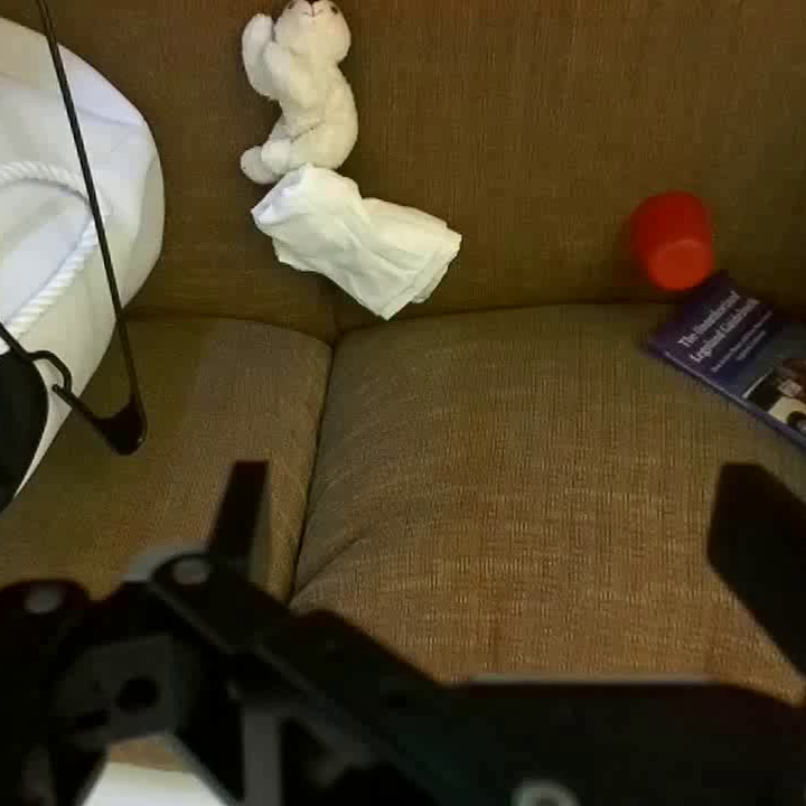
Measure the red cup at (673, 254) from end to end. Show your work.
Actual span ≈ 10.1 cm
Opposite edges: (662, 194), (680, 292)
Apparent span = √((680 - 662)² + (292 - 194)²) = 100 px
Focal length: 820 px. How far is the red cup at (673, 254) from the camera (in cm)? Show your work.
Depth = focal length × actual span / apparent span = 820 × 10.1 / 100 = 82.8 cm
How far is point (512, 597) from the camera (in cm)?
69.1
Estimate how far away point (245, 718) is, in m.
0.096
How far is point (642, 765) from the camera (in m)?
0.084
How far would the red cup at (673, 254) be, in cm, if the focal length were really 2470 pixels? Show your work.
Depth = focal length × actual span / apparent span = 2470 × 10.1 / 100 = 249.5 cm
